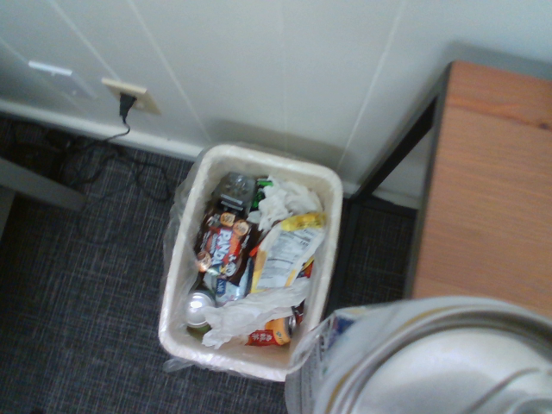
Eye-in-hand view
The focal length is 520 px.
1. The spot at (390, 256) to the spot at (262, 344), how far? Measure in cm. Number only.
43
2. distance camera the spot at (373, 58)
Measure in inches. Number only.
23
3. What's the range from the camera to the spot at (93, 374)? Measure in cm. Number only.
120
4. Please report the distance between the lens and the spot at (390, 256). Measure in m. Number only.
1.24
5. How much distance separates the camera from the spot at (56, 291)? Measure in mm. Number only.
1233
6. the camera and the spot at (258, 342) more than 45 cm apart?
yes
